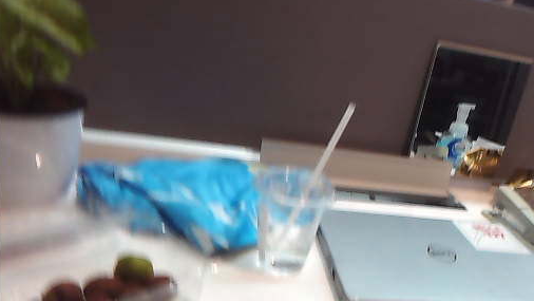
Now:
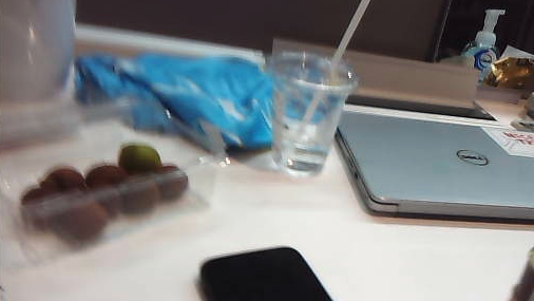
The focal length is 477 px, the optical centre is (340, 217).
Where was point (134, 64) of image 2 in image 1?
[133, 171]
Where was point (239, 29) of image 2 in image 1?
[231, 129]
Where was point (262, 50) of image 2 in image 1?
[252, 146]
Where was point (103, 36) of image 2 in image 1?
[106, 137]
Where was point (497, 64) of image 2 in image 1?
[469, 155]
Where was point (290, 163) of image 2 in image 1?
[273, 262]
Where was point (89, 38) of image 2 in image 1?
[92, 140]
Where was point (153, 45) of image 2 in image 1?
[151, 145]
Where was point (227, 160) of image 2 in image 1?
[215, 261]
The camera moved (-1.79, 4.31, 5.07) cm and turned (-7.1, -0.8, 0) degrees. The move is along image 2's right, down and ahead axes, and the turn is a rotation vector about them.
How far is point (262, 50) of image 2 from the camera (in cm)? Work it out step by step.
Same point in image 1: (252, 146)
Lens distortion: small
Corrected for the turn = (252, 146) rotated by (7.1, 0.8, 0) degrees = (257, 84)
Shift in y = 84 − 50 = 34 px
Pixels from centre = 84 − 217 = -133 px
Depth = (focal length × move down − pixels from centre × move ahead) ÷ shift = (477 × 4.31 − (-133) × 5.07) ÷ 34 = (2055.87 − (-674.31)) ÷ 34 = 2730.18 ÷ 34 = 80.3 cm
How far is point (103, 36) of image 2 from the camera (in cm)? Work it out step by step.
Same point in image 1: (106, 137)
Lens distortion: small
Corrected for the turn = (106, 137) rotated by (7.1, 0.8, 0) degrees = (108, 75)
Shift in y = 75 − 36 = 39 px
Pixels from centre = 75 − 217 = -142 px
Depth = (focal length × move down − pixels from centre × move ahead) ÷ shift = (477 × 4.31 − (-142) × 5.07) ÷ 39 = (2055.87 − (-719.94)) ÷ 39 = 2775.81 ÷ 39 = 71.2 cm
